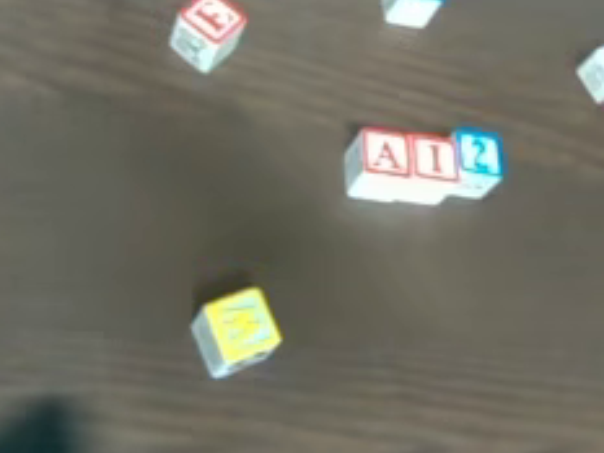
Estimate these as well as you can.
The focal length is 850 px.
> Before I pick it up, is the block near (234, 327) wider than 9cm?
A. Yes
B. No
B. No
